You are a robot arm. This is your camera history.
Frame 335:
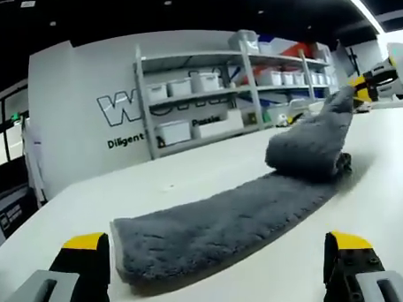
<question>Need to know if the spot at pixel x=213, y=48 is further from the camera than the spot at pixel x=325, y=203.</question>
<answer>Yes.</answer>
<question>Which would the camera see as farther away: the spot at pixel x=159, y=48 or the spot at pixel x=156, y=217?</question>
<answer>The spot at pixel x=159, y=48.</answer>
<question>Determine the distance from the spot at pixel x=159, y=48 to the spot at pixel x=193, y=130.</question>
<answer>1.47m.</answer>
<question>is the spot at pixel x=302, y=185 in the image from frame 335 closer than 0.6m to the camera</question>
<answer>Yes.</answer>
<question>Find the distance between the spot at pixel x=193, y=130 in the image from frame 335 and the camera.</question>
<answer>2.73m.</answer>
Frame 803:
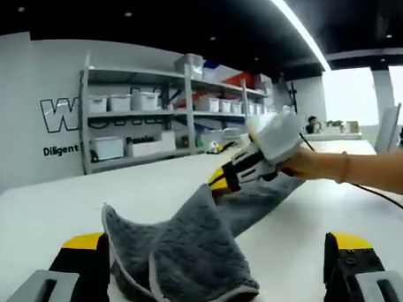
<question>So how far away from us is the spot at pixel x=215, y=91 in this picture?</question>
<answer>3.80m.</answer>
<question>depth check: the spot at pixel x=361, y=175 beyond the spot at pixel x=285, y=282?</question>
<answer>Yes.</answer>
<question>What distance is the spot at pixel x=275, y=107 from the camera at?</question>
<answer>5.34m.</answer>
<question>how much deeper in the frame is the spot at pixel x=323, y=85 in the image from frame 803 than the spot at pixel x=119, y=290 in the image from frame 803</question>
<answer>4.56m.</answer>
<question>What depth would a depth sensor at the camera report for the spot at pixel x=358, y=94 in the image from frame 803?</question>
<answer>3.86m.</answer>
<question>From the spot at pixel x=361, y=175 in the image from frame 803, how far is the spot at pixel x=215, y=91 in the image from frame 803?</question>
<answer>3.79m.</answer>
